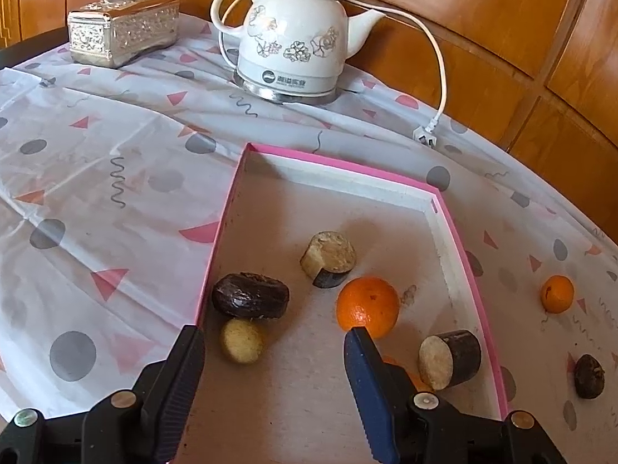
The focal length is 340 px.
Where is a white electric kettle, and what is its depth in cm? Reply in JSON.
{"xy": [293, 39], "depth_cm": 36.6}
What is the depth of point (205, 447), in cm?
14.8
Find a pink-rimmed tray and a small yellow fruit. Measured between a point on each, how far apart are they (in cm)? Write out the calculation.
Pink-rimmed tray: at (331, 449), depth ~ 15.8 cm
Small yellow fruit: at (241, 340), depth ~ 17.1 cm
Difference across the image ~ 7.7 cm
Depth difference = 17.1 - 15.8 = 1.3 cm
Total distance = sqrt(difference across the image**2 + depth difference**2) = sqrt(7.7**2 + 1.3**2) = 7.8 cm
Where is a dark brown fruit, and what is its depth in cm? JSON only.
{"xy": [251, 296], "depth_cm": 17.6}
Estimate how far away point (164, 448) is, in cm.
6.7
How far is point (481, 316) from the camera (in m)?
0.206
